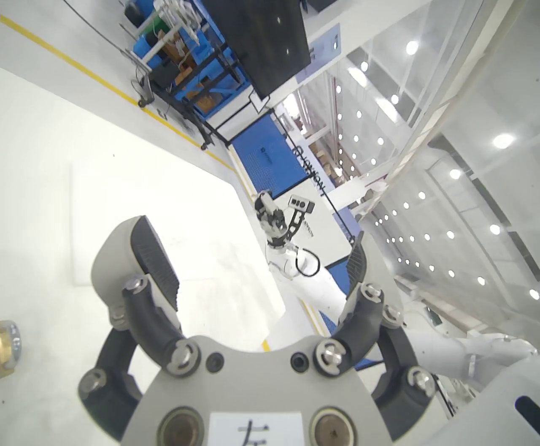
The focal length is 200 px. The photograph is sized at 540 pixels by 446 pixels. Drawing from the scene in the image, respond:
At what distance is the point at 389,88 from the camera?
4.762m

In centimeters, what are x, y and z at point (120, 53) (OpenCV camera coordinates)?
(-156.1, -187.5, 206.0)

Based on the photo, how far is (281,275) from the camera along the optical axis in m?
0.546

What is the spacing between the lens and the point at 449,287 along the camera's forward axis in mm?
5590

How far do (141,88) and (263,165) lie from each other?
7.015 ft

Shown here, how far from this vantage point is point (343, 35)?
2.982m

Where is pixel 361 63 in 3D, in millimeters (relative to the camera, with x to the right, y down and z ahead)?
(2638, -4227, 5085)

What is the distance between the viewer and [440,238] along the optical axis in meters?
5.231

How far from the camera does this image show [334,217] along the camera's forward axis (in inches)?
128.56

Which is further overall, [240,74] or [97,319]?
[240,74]

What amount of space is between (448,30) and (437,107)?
1315mm

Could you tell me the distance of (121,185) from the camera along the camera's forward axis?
36.6 cm

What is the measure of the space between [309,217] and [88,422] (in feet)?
10.914

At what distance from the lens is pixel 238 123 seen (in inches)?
147.44

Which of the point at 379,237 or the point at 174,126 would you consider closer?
the point at 174,126

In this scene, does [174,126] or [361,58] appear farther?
[361,58]

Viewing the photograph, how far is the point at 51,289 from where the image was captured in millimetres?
212

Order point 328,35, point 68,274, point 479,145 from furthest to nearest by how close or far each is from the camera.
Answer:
point 479,145 → point 328,35 → point 68,274

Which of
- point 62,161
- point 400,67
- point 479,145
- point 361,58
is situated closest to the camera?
point 62,161

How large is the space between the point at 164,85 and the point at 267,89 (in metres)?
1.294

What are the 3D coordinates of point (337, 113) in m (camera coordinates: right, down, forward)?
(2.442, -3.569, 6.433)

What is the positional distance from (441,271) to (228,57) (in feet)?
24.310

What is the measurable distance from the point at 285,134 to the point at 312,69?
1143 mm
